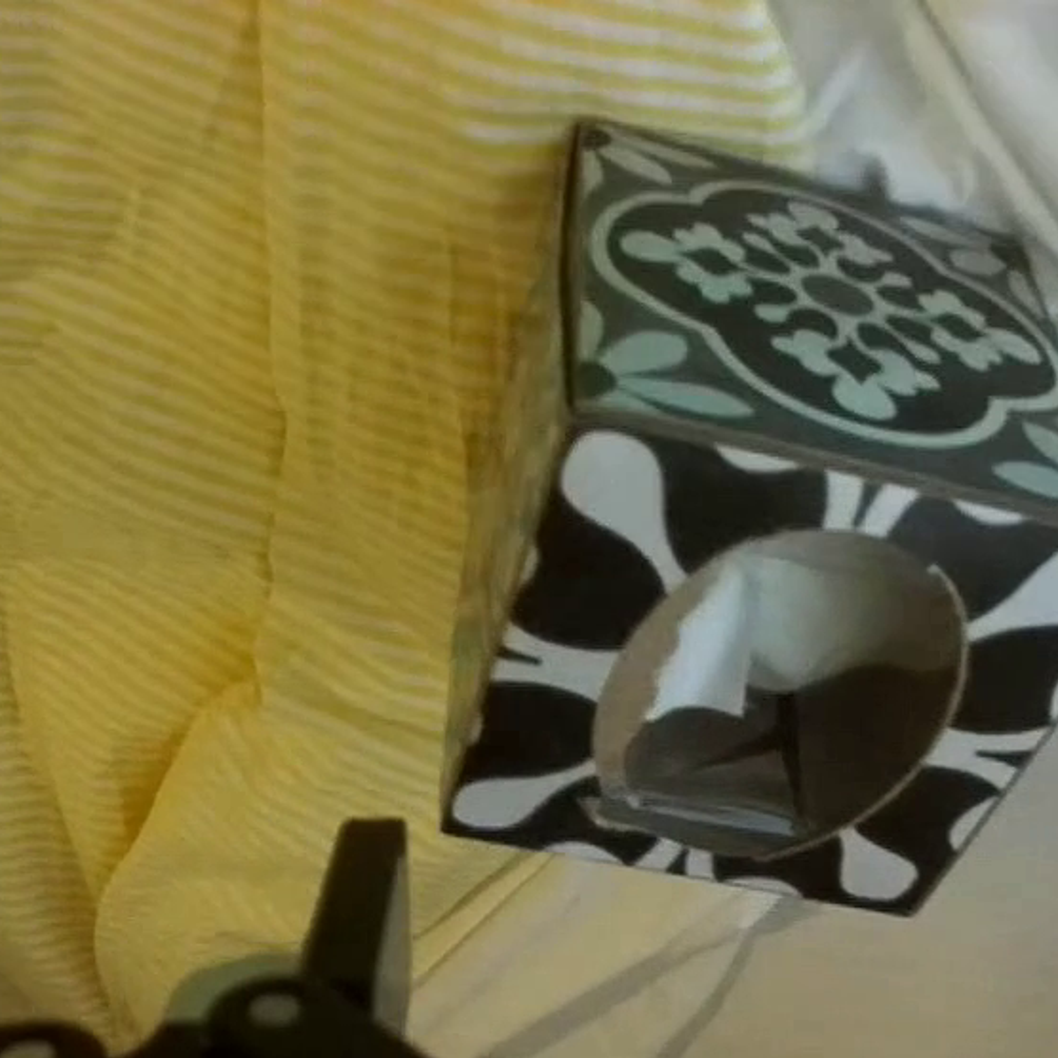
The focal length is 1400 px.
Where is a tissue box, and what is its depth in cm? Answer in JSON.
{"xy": [819, 545], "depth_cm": 24.3}
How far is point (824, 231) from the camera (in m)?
0.304
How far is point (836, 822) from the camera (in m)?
0.282
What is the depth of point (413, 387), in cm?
38.7
